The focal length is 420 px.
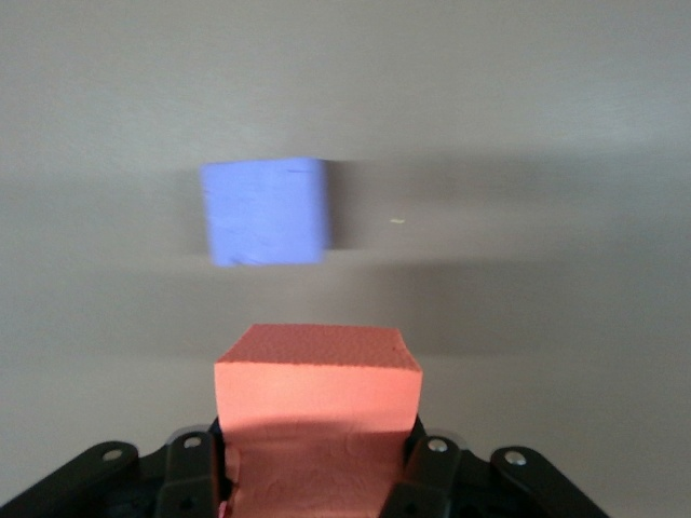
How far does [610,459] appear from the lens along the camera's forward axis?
1.066 feet

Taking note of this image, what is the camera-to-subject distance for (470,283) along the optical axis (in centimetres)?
29.7

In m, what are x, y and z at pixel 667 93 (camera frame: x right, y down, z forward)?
(0.201, -0.107, 0.261)

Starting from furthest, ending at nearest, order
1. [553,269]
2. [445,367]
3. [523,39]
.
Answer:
[445,367]
[553,269]
[523,39]

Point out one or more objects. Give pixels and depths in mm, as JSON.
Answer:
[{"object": "orange block", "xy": [315, 414], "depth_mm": 123}, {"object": "purple block", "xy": [267, 212], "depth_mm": 230}]

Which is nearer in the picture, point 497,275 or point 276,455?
point 276,455

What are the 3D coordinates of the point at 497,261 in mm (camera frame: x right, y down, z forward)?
(104, -1, 292)

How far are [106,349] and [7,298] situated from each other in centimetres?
8.3

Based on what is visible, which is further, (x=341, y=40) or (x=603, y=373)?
(x=603, y=373)

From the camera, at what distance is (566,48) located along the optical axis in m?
0.258

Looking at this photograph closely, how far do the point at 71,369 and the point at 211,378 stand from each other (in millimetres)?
112

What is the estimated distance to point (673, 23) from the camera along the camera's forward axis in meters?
0.252

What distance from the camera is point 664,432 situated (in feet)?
1.041

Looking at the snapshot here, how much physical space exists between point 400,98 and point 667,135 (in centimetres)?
17.4

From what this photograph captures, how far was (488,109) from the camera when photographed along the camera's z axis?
10.58 inches

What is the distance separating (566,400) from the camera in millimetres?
315

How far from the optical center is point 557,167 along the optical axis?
0.903ft

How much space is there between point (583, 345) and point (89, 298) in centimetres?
36.9
